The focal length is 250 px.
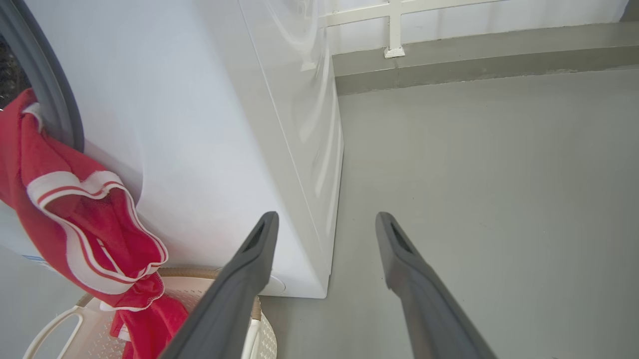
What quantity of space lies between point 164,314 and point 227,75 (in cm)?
35.0

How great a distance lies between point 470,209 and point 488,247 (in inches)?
3.23

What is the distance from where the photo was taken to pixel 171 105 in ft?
0.521

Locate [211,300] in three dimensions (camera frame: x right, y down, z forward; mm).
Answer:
(-27, 31, 61)

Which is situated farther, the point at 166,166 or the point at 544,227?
the point at 544,227

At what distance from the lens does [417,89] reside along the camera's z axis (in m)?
0.824

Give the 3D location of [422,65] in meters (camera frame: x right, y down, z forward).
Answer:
(0.350, -0.379, 0.798)

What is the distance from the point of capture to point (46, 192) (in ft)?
0.607

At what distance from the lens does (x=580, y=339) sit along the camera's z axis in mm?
292

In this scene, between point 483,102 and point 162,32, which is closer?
point 162,32

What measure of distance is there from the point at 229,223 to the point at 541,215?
0.528 meters

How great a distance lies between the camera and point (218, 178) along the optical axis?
0.204 m

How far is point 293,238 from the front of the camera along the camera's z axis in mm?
260

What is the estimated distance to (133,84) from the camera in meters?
0.151

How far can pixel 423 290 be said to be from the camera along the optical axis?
2.50 inches

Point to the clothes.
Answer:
[75,209]

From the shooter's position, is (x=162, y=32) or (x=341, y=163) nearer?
(x=162, y=32)

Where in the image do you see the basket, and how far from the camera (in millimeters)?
(199,273), 329 millimeters

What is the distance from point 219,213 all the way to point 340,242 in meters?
0.285
